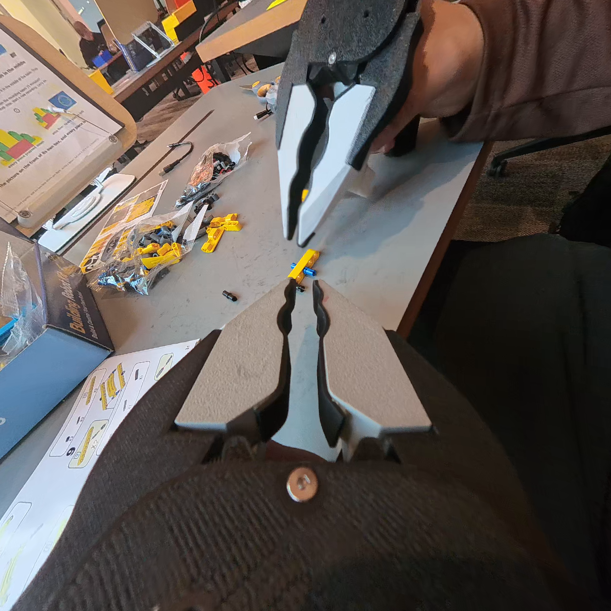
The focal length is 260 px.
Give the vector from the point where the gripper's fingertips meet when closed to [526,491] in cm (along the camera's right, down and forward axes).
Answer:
(14.5, 13.7, 1.6)

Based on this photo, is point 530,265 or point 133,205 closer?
point 530,265

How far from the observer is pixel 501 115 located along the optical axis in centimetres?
19.1

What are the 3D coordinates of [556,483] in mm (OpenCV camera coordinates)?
(158, 112, 162)

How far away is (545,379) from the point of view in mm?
184

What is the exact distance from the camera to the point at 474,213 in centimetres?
97.8

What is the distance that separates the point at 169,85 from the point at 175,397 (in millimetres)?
2213

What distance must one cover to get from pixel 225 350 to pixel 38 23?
752.4 cm

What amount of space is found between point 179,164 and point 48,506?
51.0cm

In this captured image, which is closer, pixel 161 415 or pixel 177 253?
pixel 161 415

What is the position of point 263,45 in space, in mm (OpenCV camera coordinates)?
(-99, -608, 599)

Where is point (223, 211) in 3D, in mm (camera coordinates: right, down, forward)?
(-102, -117, 318)

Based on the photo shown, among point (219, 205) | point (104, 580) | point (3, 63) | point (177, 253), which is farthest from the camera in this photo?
point (3, 63)

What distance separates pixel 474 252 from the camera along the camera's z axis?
253 millimetres

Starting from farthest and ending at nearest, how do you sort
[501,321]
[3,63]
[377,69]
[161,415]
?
1. [3,63]
2. [501,321]
3. [377,69]
4. [161,415]

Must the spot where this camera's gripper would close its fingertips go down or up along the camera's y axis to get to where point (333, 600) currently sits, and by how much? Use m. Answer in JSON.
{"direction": "down", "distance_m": 0.058}

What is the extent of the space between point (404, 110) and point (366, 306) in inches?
5.28

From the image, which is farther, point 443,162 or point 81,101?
point 81,101

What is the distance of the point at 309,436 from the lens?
142 mm

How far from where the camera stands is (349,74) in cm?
15.3

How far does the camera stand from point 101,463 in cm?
5.7

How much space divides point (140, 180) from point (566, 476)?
0.716 m

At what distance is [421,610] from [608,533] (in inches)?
7.98

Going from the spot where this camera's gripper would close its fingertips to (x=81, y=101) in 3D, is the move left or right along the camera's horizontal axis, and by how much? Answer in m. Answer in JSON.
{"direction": "left", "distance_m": 0.391}

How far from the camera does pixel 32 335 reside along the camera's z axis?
210mm

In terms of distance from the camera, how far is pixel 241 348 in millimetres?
87

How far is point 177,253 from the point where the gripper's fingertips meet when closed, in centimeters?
20.7
